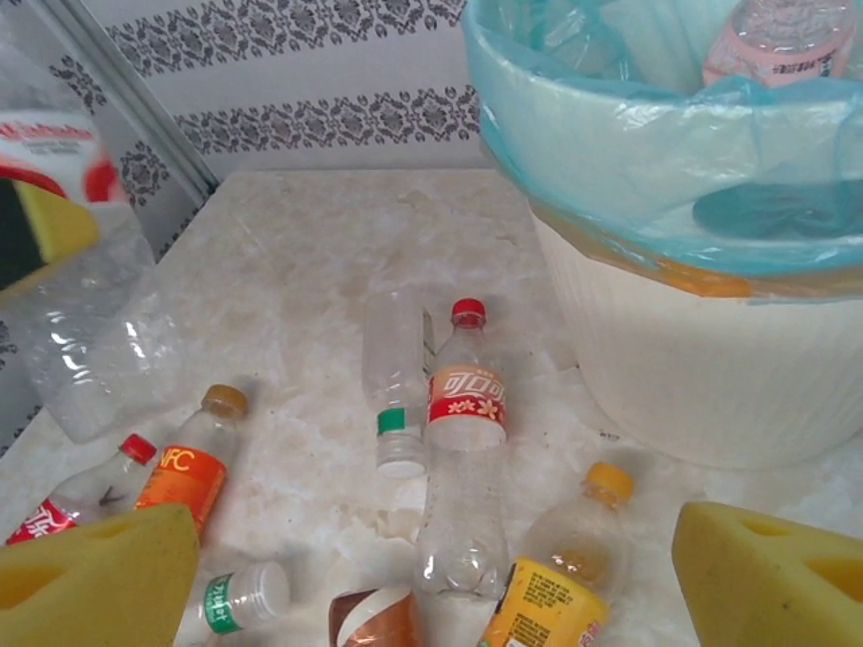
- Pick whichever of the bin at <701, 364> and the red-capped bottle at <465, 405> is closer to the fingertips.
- The bin.
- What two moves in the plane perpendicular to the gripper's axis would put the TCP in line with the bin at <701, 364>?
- 13.4 cm right; 5.7 cm down.
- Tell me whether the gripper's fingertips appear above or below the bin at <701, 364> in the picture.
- Below.
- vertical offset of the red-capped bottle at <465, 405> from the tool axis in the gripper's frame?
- 15.0 cm down.
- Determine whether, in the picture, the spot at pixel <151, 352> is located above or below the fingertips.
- Above.
